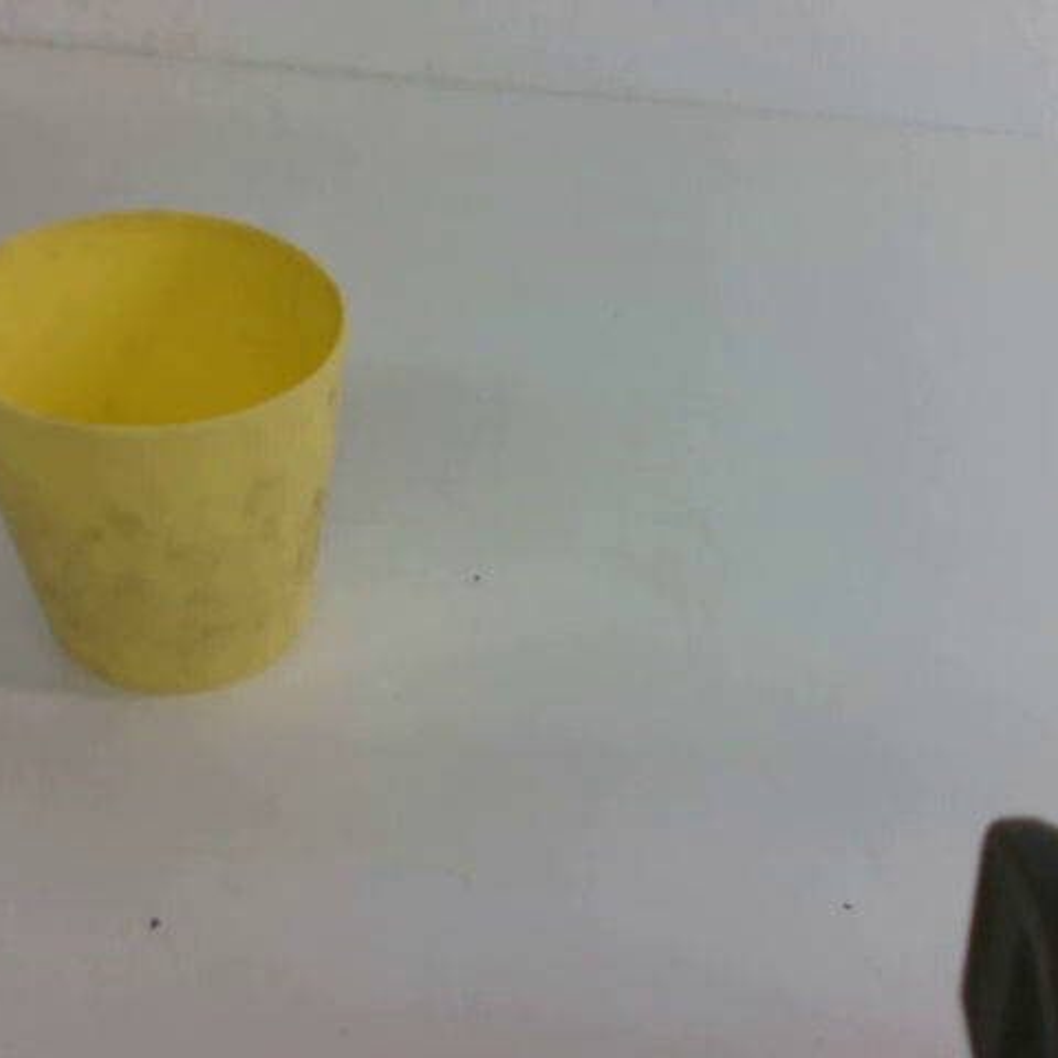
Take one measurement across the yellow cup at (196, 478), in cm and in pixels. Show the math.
True span ~ 10.3 cm
Opposite edges: (100, 217), (265, 663)
Span in the image = sqrt((265 - 100)**2 + (663 - 217)**2) = 476 px
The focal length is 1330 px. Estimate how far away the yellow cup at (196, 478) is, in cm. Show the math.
Depth = focal length * true span / span in the image = 1330 * 10.3 / 476 = 28.8 cm
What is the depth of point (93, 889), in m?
0.265
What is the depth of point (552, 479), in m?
0.376
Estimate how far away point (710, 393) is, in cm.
41.7
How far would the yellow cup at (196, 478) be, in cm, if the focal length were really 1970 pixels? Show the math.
Depth = focal length * true span / span in the image = 1970 * 10.3 / 476 = 42.6 cm
